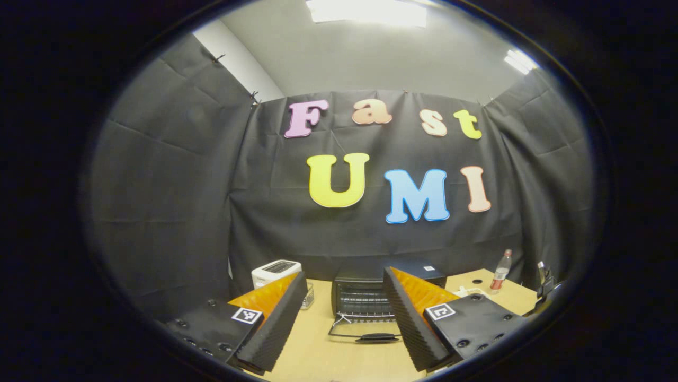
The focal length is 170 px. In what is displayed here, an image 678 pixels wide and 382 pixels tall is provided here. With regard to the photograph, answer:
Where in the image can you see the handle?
[377, 337]

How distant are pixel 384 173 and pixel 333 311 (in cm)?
78.8

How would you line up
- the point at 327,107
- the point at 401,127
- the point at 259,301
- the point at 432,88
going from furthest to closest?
the point at 432,88 → the point at 327,107 → the point at 401,127 → the point at 259,301

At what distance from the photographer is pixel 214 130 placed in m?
0.784

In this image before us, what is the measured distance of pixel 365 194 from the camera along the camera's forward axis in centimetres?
89.0

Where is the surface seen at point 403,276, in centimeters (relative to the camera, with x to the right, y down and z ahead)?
(5.7, 8.2, 12.7)

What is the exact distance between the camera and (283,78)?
6.578ft

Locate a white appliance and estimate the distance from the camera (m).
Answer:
(275, 272), 0.546 m

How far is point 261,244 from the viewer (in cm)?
88.0

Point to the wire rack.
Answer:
[365, 303]

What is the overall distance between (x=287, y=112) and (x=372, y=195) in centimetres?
95.4

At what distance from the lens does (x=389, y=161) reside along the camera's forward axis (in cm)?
92.0

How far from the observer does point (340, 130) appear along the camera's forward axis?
101.9cm

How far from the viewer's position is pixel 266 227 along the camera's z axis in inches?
34.91

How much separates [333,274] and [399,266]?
41.4 cm

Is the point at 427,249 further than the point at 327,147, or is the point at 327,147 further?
the point at 327,147

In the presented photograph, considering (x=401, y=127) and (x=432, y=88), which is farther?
(x=432, y=88)

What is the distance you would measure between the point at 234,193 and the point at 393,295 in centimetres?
106.4

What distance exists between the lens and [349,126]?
102.0cm

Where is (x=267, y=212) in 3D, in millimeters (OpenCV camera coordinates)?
(-410, 115, 907)
